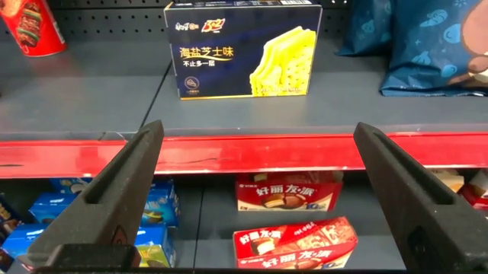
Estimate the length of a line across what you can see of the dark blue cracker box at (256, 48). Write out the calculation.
Physical size ≈ 16.5 cm
Edges: (171, 51), (314, 46)
Size in the image = √((314 − 171)² + (51 − 46)²) = 143 px
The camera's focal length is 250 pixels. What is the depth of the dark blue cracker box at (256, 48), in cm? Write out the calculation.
Depth = focal length × physical size ÷ size in the image = 250 × 16.5 ÷ 143 = 28.8 cm
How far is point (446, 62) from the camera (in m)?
0.292
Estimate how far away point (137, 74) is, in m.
0.388
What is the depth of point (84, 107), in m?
0.313
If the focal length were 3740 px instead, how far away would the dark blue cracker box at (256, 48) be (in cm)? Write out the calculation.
Depth = focal length × physical size ÷ size in the image = 3740 × 16.5 ÷ 143 = 431.5 cm
